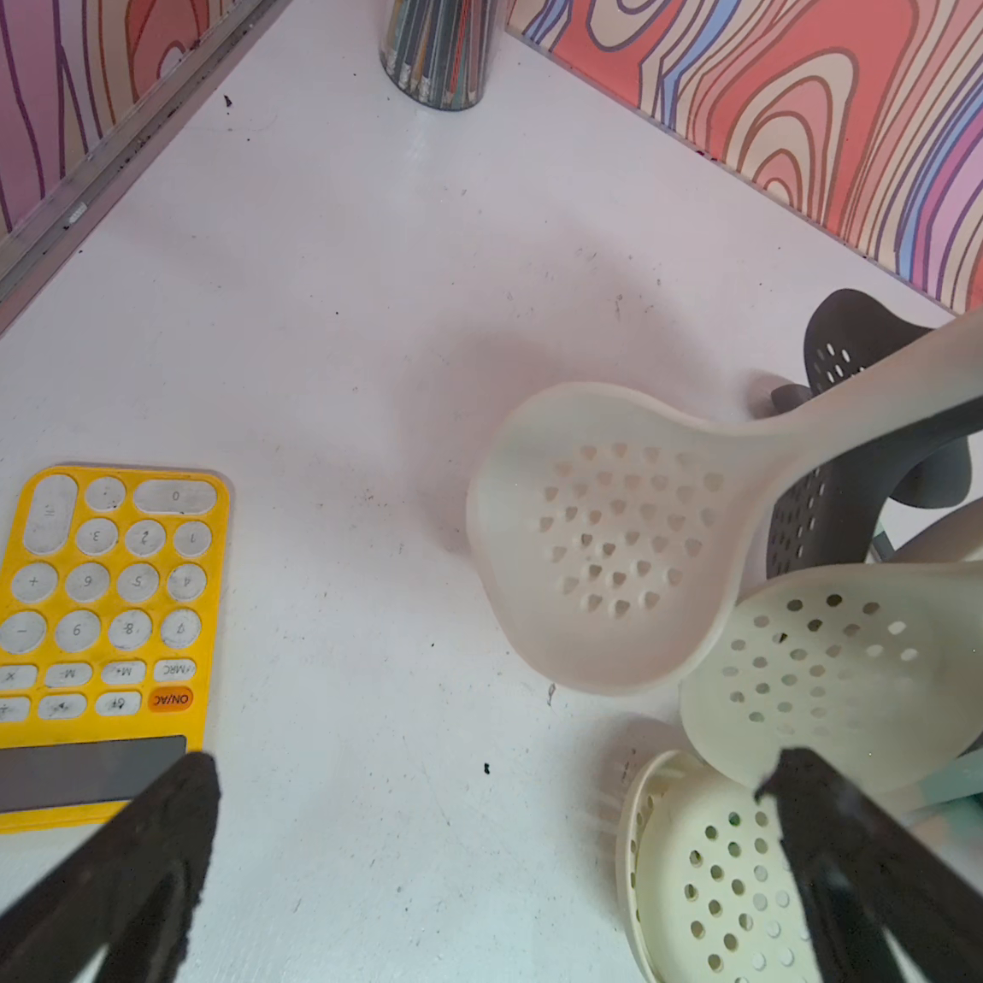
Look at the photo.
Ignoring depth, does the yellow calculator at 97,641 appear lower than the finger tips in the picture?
No

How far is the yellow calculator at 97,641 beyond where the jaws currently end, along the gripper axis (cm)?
12.1cm

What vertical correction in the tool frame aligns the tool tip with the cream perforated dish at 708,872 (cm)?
18.0cm down

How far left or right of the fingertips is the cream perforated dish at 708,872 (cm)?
9.5cm right

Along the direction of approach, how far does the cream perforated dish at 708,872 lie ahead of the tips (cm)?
8.8cm

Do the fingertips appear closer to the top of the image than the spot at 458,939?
Yes

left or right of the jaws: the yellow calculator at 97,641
Left

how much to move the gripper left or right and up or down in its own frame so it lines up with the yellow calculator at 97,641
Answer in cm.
16.7cm left, 8.4cm down

